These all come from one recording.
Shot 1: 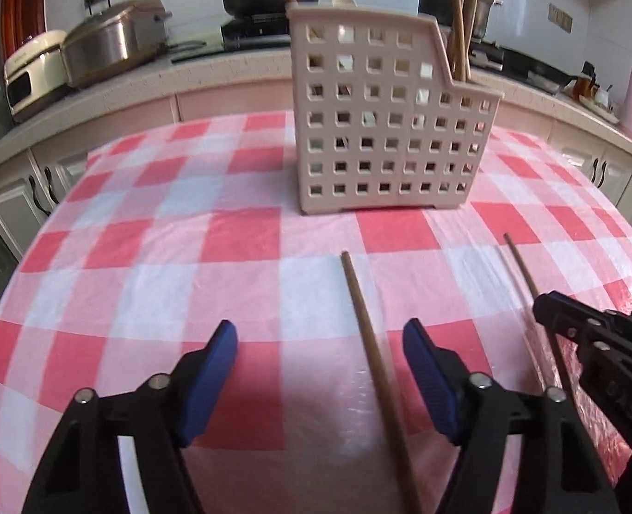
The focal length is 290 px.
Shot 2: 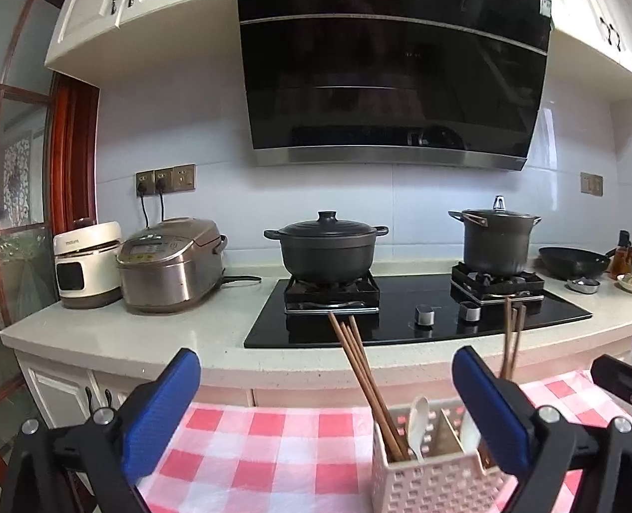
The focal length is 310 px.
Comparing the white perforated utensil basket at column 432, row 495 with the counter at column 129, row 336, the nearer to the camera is the white perforated utensil basket.
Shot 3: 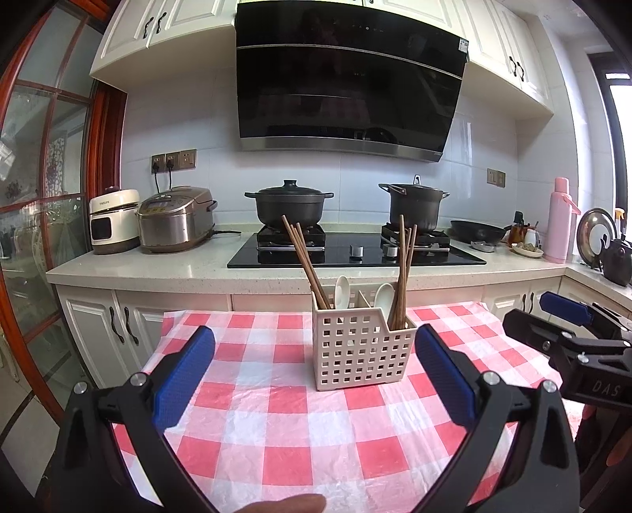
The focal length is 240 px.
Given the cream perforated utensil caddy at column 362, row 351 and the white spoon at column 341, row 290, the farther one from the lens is the white spoon.
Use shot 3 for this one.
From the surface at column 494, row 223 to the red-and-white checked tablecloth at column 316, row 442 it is 60.1 in.
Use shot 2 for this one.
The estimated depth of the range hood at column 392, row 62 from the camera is 27.3 in.
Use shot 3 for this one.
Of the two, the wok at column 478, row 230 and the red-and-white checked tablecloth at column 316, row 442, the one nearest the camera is the red-and-white checked tablecloth.
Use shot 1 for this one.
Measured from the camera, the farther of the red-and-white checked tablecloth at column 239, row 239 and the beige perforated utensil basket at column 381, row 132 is the red-and-white checked tablecloth.
